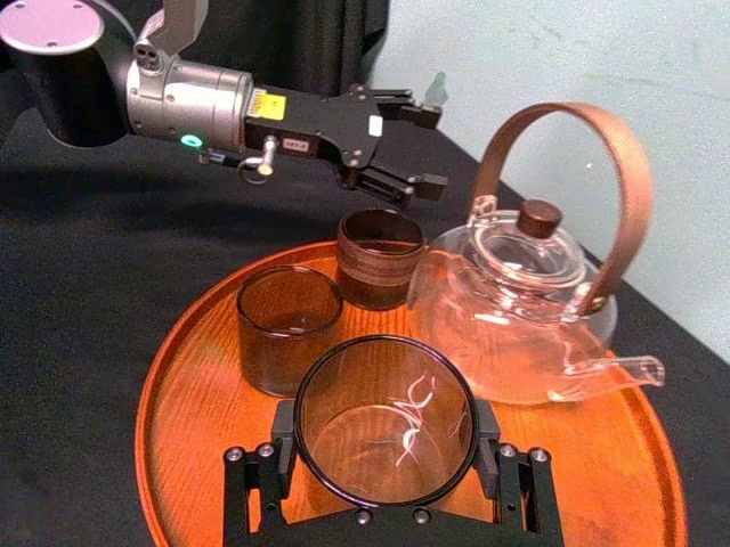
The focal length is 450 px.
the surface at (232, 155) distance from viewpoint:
348 millimetres
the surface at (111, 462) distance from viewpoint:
247 millimetres
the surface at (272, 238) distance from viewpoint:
441 millimetres
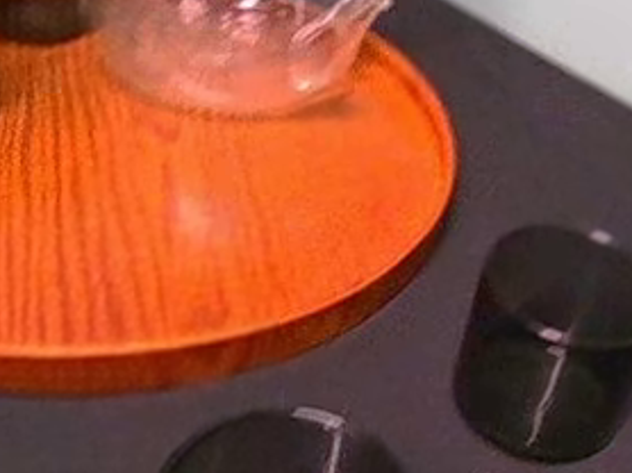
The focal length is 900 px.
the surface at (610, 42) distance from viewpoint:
547 millimetres
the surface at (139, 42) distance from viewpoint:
444 millimetres
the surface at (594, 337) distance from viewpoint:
337 millimetres
